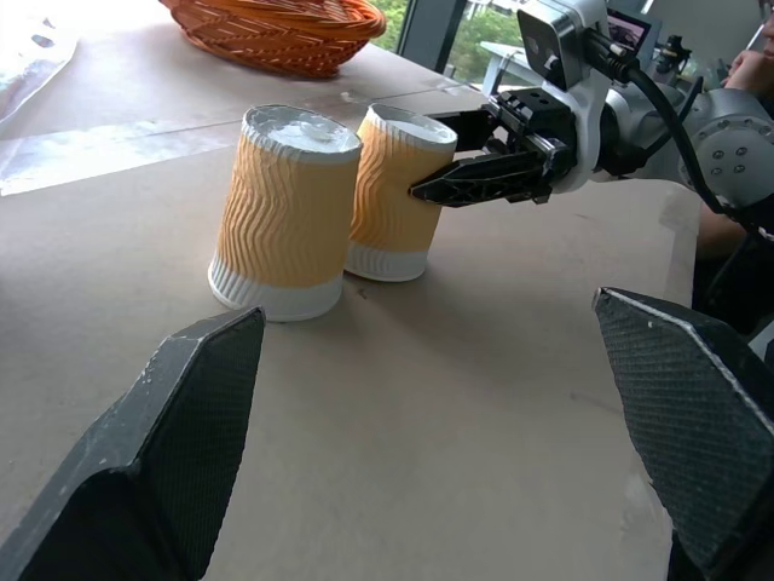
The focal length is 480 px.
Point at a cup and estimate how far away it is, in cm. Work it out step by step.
Position in the image: (281, 254)
Edge pixels: (266, 317), (313, 113)
Span in pixels = sqrt((313 - 266)^2 + (317 - 113)^2) = 209 px
True span ≈ 9.7 cm
Distance from the camera = focal length * true span / span in pixels = 480 * 9.7 / 209 = 22.3 cm
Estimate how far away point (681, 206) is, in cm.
56.4
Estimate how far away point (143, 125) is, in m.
0.343
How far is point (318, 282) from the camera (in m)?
0.229
